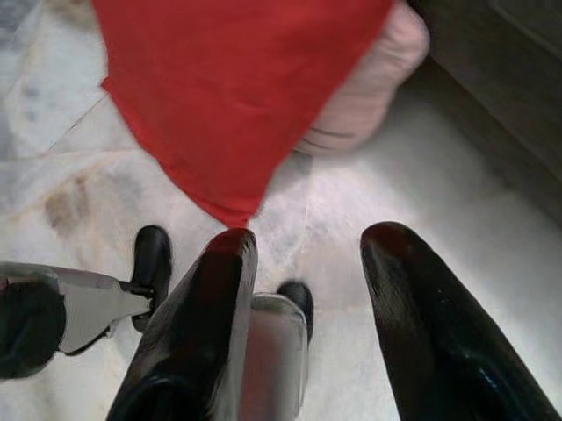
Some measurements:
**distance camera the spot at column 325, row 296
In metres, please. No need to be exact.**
0.63 m from the camera.

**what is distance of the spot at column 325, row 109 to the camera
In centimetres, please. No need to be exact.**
45 cm from the camera.

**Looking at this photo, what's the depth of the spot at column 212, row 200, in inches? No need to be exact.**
Approximately 24 in.

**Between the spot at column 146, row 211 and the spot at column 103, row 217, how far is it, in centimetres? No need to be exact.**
Around 9 cm.

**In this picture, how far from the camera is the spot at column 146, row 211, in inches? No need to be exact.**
Its depth is about 27 in.

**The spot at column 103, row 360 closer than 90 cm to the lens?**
yes

